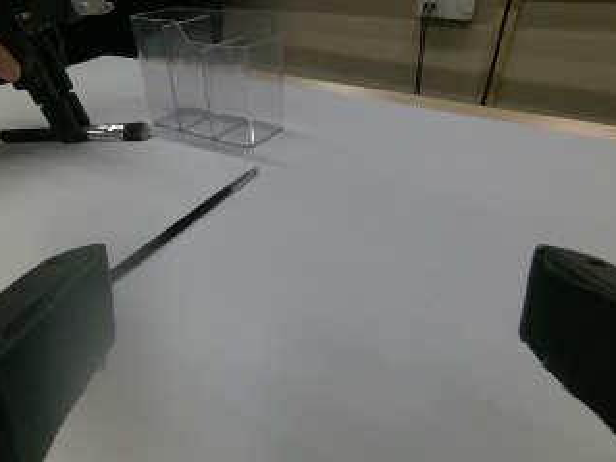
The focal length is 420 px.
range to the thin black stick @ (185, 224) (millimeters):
269
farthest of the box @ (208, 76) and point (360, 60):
point (360, 60)
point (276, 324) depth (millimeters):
204
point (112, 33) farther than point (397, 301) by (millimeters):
831
